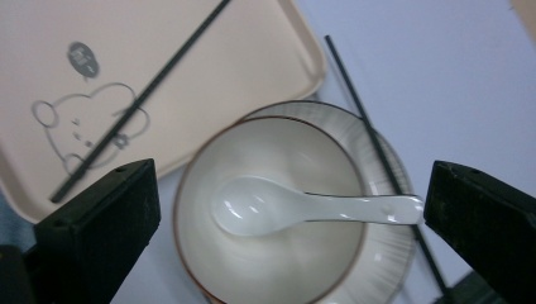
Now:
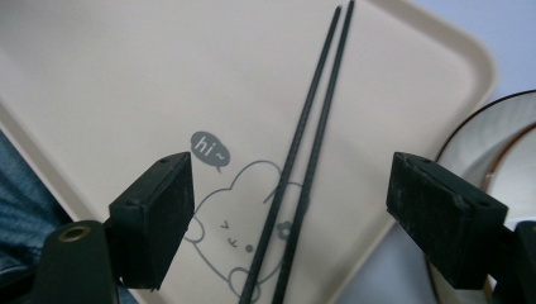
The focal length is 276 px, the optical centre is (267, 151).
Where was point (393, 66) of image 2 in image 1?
[260, 49]
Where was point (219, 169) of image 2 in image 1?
[86, 78]
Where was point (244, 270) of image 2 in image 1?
[79, 157]
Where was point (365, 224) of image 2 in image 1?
[181, 155]
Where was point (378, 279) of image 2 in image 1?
[174, 192]
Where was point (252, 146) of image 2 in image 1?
[120, 70]
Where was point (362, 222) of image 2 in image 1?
[179, 152]
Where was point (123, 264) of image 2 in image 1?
on the gripper
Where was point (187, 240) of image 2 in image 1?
[41, 123]
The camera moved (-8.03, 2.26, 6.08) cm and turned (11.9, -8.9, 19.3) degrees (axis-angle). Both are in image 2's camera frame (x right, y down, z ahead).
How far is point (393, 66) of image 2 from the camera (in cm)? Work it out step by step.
Match in image 1: (260, 49)
Lens distortion: small
Corrected for the turn = (260, 49) rotated by (-11.9, 8.9, -19.3) degrees = (279, 110)
Shift in x = 279 - 393 = -114 px
Pixels from centre = 279 - 267 = 12 px
Depth = (focal length × move right - pixels from centre × move ahead) / shift = (276 × (-8.03) - 12 × 6.08) / (-114) = (-2216.28 - 72.96) / (-114) = -2289.24 / (-114) = 20.1 cm
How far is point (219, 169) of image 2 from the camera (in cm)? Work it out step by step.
Match in image 1: (86, 78)
Lens distortion: small
Corrected for the turn = (86, 78) rotated by (-11.9, 8.9, -19.3) degrees = (140, 190)
Shift in x = 140 - 219 = -79 px
Pixels from centre = 140 - 267 = -127 px
Depth = (focal length × move right - pixels from centre × move ahead) / shift = (276 × (-8.03) - (-127) × 6.08) / (-79) = (-2216.28 - (-772.16)) / (-79) = -1444.12 / (-79) = 18.3 cm
